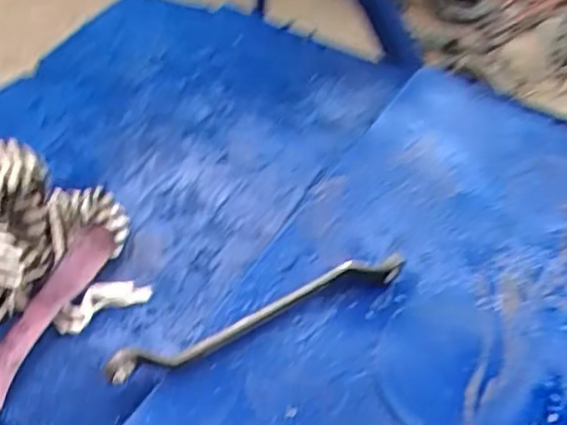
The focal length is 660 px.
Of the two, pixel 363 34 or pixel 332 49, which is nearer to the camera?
pixel 332 49

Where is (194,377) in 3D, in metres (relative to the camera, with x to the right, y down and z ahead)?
(-0.087, 0.161, 0.643)

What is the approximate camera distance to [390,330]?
69.5cm

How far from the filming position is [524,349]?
0.706 meters

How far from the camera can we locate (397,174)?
83.6 centimetres

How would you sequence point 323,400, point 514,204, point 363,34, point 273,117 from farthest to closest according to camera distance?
point 363,34 → point 273,117 → point 514,204 → point 323,400

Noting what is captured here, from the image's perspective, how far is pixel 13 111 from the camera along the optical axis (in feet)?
3.129

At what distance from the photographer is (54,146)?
87.6 cm

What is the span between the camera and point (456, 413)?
635mm

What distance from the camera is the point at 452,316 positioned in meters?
0.718

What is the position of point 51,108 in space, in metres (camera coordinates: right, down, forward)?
(-0.328, -0.148, 0.921)

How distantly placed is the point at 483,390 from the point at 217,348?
0.262 m

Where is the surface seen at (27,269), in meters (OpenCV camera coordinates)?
(-0.280, 0.062, 0.711)

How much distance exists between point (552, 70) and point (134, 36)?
879 millimetres

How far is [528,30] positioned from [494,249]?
942 millimetres

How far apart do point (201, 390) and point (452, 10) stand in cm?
118.8

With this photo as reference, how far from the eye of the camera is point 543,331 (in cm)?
72.1

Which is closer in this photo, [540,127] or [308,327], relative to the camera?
[308,327]

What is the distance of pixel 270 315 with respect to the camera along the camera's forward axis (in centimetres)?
66.8

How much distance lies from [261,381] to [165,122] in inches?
16.26

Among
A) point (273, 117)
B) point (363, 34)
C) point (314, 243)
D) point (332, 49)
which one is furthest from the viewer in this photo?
point (363, 34)

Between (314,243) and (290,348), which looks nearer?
(290,348)

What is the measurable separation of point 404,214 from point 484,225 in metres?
0.100
